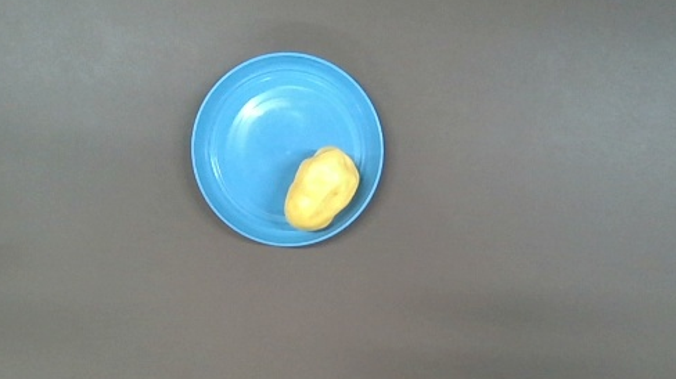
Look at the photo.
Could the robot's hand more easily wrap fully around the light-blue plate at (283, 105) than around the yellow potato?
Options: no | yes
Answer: no
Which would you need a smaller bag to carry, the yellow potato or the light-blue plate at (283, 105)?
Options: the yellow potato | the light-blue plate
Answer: the yellow potato
